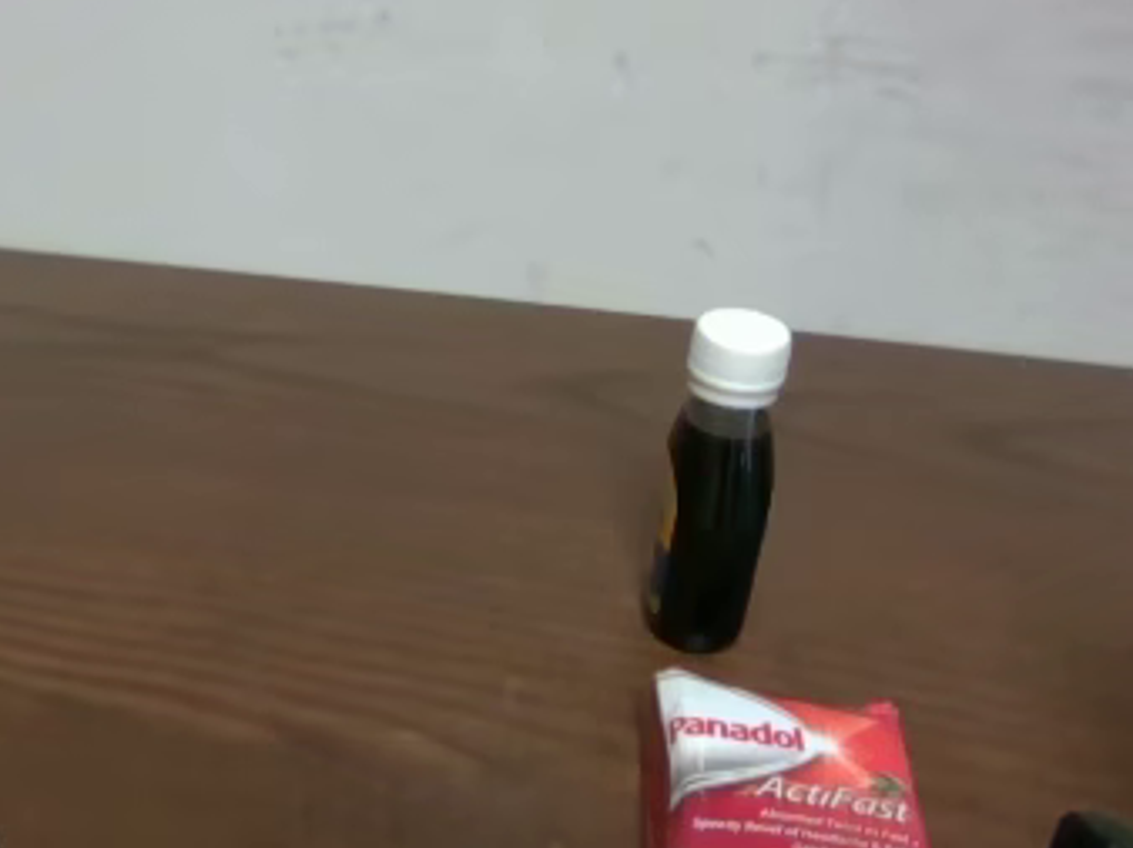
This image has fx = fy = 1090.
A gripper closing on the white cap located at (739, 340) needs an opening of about 0.03 metres.
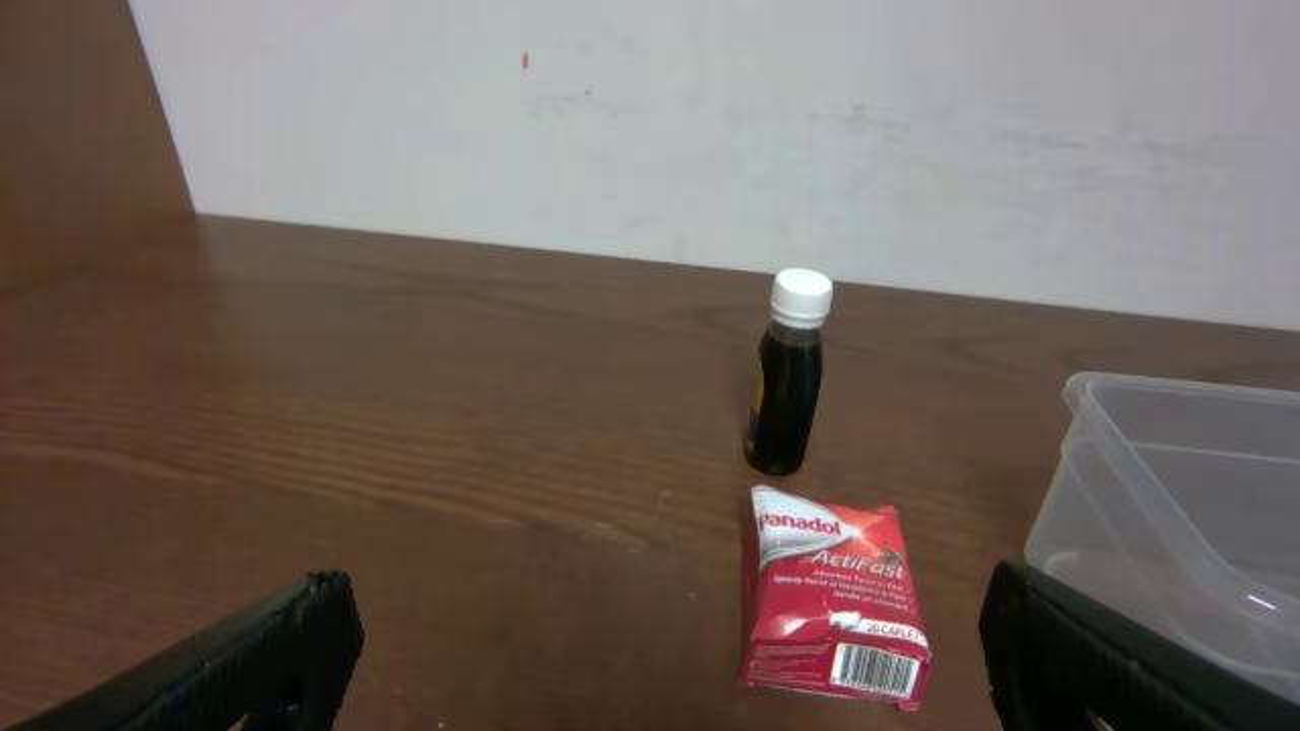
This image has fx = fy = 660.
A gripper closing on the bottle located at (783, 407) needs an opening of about 0.03 metres.
